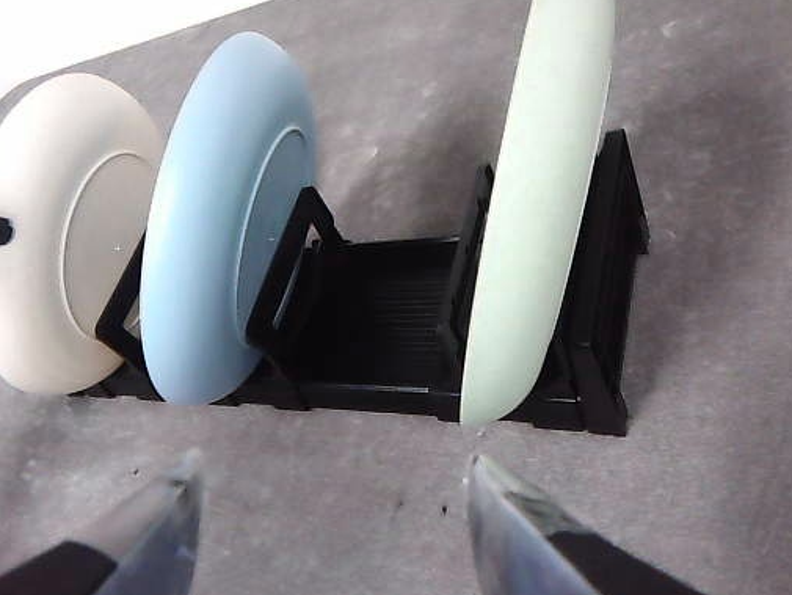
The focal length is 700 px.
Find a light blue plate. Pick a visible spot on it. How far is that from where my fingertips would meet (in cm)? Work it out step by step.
Where the fingertips would meet: at (336, 476), depth ≈ 13.4 cm
Light blue plate: at (239, 154), depth ≈ 30.6 cm
Ahead = object depth − fingertip depth = 30.6 − 13.4 = 17.2 cm
Right of the fingertips ≈ -4.2 cm
Down from the fingertips ≈ -10.6 cm
Total distance = √(ahead² + right² + down²) = √(17.2² + (-4.2)² + (-10.6)²) = 20.6 cm
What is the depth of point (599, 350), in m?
0.290
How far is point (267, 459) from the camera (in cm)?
41.7
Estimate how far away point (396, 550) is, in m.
0.348
